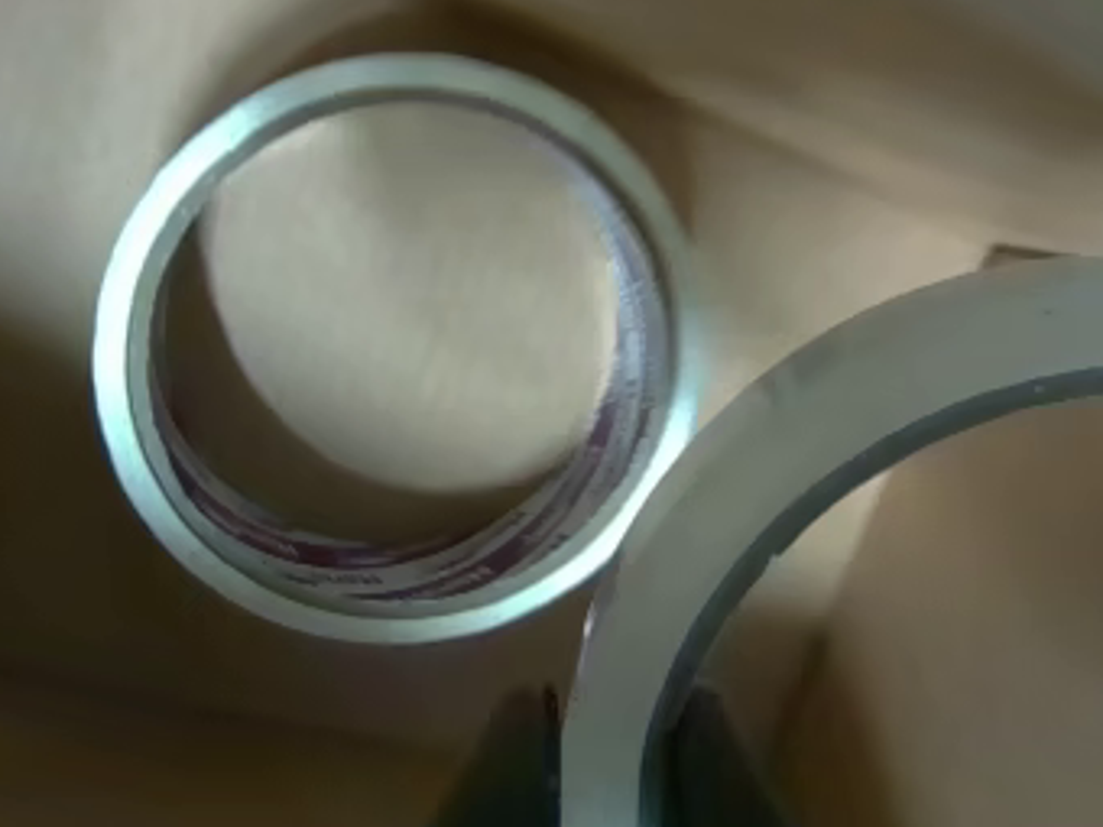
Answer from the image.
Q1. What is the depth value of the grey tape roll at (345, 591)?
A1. 6.6 inches

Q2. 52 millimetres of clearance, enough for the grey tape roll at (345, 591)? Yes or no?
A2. no

